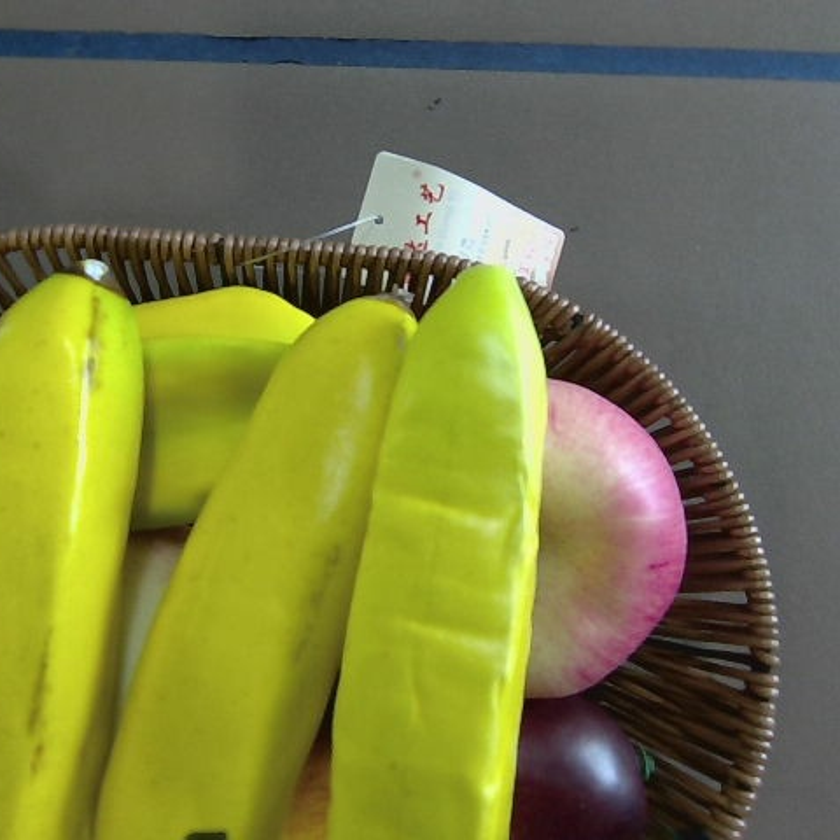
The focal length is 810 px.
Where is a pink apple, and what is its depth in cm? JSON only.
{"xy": [613, 511], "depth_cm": 18.7}
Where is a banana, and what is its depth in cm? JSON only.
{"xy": [6, 690], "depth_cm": 15.8}
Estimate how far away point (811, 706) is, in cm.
26.4
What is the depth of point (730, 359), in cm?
27.2
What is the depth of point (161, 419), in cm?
20.7
